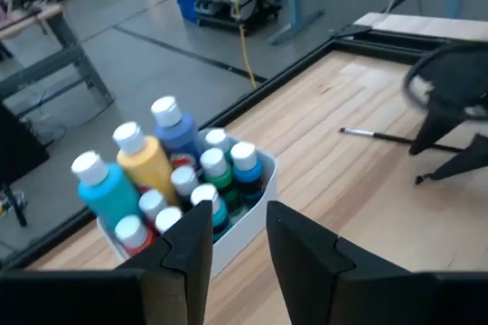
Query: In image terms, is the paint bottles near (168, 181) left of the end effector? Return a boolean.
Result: true
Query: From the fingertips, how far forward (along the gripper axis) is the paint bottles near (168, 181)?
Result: 0.211 meters
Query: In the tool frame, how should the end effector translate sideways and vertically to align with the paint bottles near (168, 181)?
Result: left 0.064 meters, down 0.077 meters
